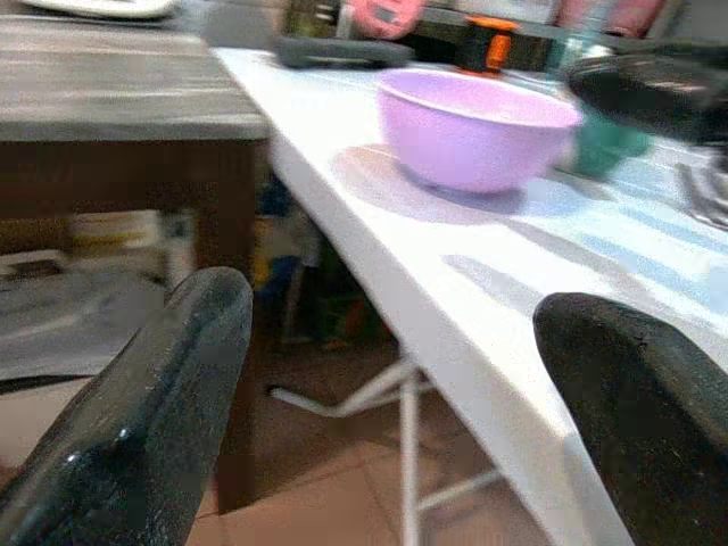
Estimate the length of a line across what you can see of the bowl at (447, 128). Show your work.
Actual size ≈ 12.2 cm
Edges: (380, 115), (562, 150)
Size in the image = √((562 − 380)² + (150 − 115)²) = 185 px
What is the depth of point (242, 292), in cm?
9.4
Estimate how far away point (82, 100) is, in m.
0.385
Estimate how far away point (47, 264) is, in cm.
84.9
